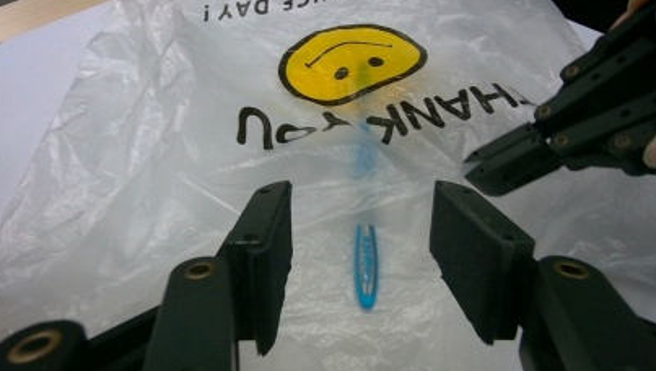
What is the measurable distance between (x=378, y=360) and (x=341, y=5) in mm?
300

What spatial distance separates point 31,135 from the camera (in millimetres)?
242

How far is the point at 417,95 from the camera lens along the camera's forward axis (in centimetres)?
27.4

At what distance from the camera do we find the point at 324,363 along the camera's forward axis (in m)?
0.173

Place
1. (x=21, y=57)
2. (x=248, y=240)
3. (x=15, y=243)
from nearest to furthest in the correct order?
(x=248, y=240) < (x=15, y=243) < (x=21, y=57)

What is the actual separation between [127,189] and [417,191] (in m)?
0.183

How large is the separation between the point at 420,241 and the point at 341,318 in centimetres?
6.6

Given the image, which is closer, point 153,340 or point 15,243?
point 153,340

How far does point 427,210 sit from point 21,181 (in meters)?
0.255

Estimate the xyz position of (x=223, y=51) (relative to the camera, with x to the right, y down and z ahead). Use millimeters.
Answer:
(-87, -112, 295)

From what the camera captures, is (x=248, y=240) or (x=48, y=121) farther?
(x=48, y=121)

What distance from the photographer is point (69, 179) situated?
0.734 feet

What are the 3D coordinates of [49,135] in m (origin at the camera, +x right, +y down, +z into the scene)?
(-0.190, -0.034, 0.243)

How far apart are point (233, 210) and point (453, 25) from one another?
267 millimetres

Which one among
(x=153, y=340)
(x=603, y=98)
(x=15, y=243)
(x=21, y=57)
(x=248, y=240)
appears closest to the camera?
(x=153, y=340)

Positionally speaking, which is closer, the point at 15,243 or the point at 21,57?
the point at 15,243

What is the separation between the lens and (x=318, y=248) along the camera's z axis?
0.205 metres

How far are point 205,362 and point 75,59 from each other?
329mm

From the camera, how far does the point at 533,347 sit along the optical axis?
0.067 m

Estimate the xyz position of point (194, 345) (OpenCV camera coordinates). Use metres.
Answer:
(-0.019, 0.023, 0.050)

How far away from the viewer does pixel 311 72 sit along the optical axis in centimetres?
28.4

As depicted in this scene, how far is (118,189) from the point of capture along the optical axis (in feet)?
0.723

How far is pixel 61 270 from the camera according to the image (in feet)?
0.631
